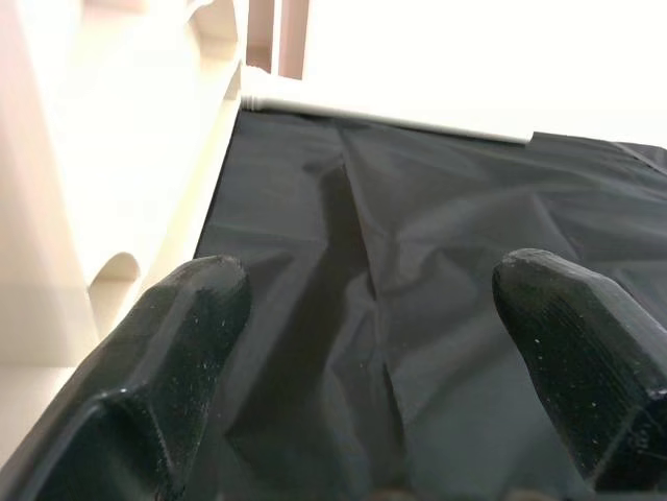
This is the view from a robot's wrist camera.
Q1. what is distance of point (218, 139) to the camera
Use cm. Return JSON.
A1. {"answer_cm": 36.0}

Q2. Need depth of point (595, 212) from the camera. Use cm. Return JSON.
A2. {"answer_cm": 45.9}

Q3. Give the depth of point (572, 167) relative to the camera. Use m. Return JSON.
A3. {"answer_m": 0.567}

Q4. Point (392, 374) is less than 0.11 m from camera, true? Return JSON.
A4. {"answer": false}

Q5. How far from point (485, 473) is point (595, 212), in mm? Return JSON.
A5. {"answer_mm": 377}

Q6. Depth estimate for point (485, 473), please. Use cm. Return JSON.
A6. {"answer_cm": 18.5}

